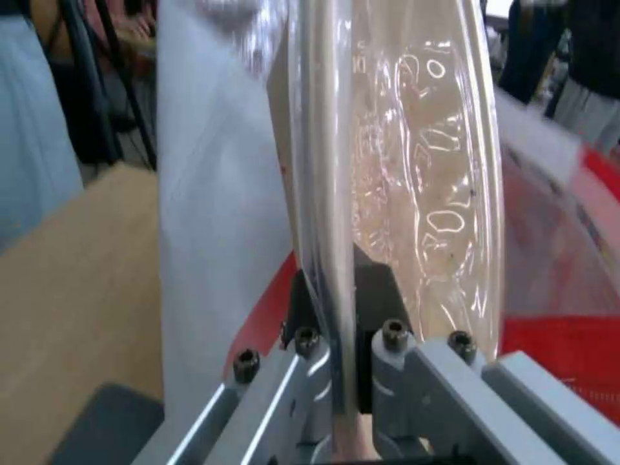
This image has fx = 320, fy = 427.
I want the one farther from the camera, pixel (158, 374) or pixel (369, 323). Pixel (158, 374).
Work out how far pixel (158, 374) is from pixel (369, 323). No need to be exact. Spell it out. Thirty-one centimetres.
